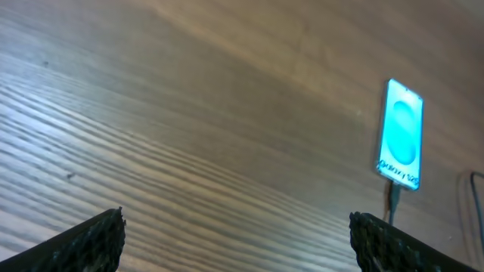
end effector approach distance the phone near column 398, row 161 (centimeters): 19.1
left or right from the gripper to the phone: right
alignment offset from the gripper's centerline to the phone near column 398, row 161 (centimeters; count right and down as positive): 19.7, 9.0
